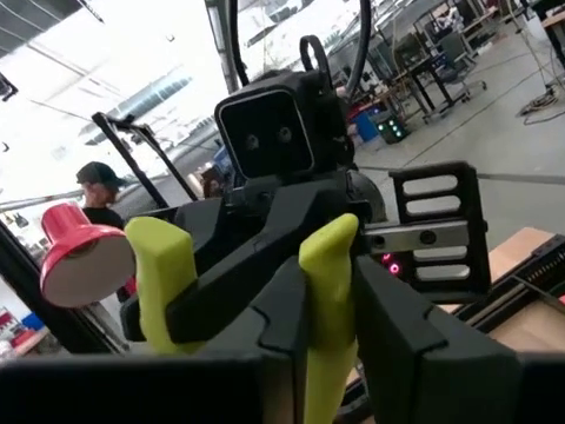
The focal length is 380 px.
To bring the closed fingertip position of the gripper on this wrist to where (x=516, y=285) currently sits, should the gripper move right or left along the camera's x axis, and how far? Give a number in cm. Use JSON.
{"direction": "right", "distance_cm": 38.3}

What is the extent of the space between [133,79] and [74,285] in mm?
4357

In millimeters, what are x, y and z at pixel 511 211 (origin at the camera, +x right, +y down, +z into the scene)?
(1535, -4, 2487)

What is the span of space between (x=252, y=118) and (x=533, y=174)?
3.115 meters

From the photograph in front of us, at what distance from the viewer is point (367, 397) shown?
623 mm

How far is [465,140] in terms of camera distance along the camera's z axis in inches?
161.83

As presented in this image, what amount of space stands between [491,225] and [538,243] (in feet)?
6.482

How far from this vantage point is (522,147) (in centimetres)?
321.5

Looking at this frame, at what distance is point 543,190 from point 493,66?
340.2 centimetres

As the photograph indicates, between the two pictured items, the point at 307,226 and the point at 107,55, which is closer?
the point at 307,226

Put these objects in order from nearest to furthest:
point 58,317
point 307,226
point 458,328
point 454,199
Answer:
point 458,328, point 307,226, point 454,199, point 58,317

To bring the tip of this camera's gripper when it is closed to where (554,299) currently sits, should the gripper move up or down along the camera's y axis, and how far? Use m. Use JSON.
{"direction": "down", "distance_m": 0.108}

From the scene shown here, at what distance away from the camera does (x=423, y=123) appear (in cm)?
541.8

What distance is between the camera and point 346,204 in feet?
0.542

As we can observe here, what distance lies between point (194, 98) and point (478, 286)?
4.833 meters

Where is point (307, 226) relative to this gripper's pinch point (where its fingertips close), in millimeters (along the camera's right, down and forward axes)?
(-6, -12, 32)

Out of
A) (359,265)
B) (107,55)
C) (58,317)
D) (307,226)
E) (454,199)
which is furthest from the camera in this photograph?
(107,55)

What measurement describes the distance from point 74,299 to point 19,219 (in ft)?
15.423

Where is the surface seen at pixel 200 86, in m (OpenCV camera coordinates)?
(-0.979, -1.508, 4.618)

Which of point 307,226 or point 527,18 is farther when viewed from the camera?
point 527,18

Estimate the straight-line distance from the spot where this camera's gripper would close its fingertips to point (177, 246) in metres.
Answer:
0.048

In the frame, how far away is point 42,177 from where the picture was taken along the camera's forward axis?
4349 millimetres

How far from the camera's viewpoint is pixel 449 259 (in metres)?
0.167

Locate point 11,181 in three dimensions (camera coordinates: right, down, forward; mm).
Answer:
(-2931, -325, 4217)

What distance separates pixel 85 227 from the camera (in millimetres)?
501

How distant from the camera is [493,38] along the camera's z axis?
4897mm

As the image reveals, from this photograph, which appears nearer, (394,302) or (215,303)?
(394,302)
